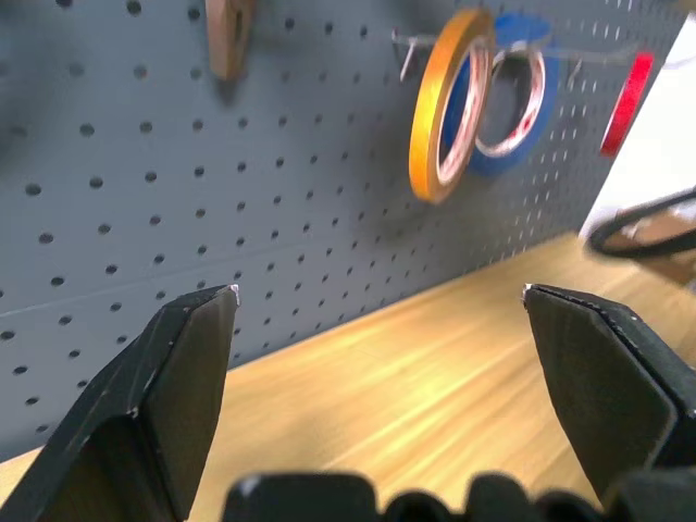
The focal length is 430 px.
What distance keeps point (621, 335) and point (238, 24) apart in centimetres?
20.1

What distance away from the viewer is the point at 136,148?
200 mm

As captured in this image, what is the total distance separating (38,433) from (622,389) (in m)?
0.296

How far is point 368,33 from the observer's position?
0.801 feet

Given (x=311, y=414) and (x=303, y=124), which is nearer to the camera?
(x=303, y=124)

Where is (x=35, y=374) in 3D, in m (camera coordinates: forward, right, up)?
(0.228, -0.167, -0.060)

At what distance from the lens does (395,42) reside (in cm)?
25.8

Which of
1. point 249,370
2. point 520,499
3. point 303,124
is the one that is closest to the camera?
point 520,499

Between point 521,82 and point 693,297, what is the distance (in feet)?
1.215

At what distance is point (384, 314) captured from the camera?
0.393 m

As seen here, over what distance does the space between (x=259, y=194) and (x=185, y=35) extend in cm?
9.2

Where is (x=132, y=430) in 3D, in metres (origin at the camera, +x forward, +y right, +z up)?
(0.061, -0.031, -0.024)

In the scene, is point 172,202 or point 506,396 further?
point 506,396

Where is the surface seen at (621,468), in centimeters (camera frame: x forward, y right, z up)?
(7.1, 4.6, -3.4)

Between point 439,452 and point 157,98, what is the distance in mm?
265

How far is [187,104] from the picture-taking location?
20.4cm

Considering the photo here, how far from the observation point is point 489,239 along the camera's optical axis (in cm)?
46.5

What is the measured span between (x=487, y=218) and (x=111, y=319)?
0.348 meters

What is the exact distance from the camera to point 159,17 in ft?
0.586

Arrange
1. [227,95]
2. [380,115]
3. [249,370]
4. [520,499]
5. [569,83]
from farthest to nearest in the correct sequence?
1. [569,83]
2. [249,370]
3. [380,115]
4. [227,95]
5. [520,499]

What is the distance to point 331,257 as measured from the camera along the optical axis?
0.323m

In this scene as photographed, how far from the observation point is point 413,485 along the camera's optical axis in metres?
0.261
